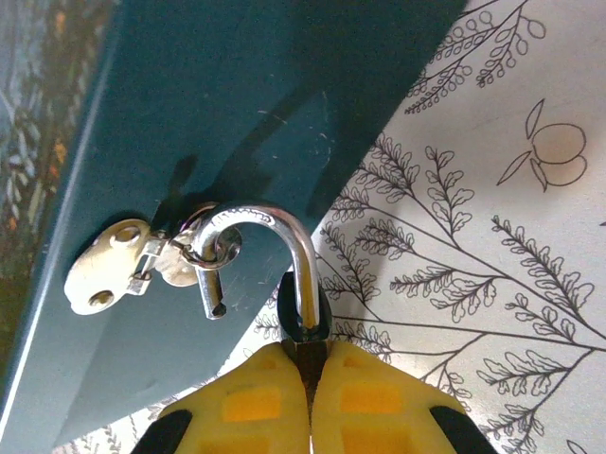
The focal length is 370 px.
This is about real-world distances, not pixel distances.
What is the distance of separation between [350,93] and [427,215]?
0.036 meters

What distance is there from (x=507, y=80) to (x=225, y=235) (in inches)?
2.87

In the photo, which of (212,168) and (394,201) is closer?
(212,168)

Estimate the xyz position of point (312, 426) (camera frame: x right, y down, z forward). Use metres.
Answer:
(0.001, 0.033, 0.060)

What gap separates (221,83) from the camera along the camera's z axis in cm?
6.2

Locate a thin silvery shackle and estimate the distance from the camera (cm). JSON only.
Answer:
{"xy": [303, 284], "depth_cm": 8.2}

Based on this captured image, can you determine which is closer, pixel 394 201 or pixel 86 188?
pixel 86 188

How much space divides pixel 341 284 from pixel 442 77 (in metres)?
0.063

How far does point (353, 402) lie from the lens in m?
0.071

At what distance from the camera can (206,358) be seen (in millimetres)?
128

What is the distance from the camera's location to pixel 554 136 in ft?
0.257

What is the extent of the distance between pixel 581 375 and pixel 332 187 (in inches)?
2.84

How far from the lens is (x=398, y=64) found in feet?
0.289

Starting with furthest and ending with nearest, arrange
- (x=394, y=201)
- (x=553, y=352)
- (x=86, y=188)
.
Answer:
(x=394, y=201), (x=553, y=352), (x=86, y=188)

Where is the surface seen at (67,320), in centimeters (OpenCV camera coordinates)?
(-4.7, 1.8, 7.2)

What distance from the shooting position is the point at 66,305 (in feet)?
0.230

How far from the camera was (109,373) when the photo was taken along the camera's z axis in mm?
94

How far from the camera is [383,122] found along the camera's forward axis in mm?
100

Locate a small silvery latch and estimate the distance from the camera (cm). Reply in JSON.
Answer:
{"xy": [142, 266], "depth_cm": 7.7}
